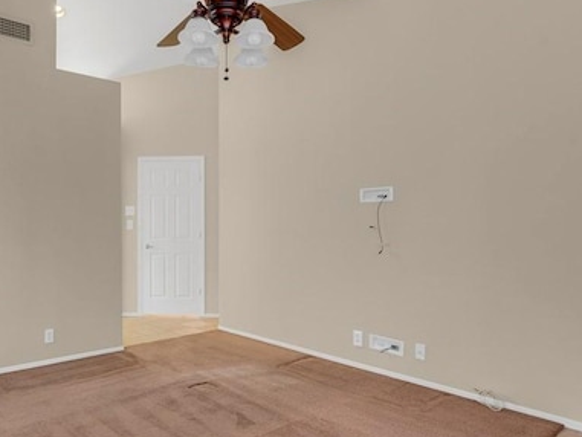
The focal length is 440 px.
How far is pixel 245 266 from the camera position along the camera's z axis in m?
4.76

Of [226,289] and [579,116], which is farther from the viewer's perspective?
[226,289]

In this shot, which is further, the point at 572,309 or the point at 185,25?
the point at 572,309

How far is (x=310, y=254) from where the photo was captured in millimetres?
4196

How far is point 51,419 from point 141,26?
13.2 feet

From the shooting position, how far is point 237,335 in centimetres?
475

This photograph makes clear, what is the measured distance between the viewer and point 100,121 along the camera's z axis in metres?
3.90

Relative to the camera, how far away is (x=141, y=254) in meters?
5.80

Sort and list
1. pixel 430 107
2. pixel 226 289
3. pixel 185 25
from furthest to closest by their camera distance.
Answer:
pixel 226 289 > pixel 430 107 > pixel 185 25

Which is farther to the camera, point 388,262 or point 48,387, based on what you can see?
point 388,262

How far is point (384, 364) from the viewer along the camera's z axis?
12.1ft

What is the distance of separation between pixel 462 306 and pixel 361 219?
3.40 feet

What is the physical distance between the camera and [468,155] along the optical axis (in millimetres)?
3344

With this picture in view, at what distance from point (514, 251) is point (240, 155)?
109 inches

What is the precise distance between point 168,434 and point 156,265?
363cm

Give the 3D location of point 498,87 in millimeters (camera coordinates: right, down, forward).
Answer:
(1355, -859, 3230)

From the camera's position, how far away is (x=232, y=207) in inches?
193

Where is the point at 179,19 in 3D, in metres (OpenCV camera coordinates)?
(-1.21, -2.11, 4.70)

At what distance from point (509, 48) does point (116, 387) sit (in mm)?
3606

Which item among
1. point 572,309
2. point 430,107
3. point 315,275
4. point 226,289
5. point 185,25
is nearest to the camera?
point 185,25

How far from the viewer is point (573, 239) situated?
9.70ft

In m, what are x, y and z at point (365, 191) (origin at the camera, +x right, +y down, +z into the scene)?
(0.60, -0.21, 3.84)

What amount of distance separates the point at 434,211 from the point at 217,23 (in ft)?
6.80
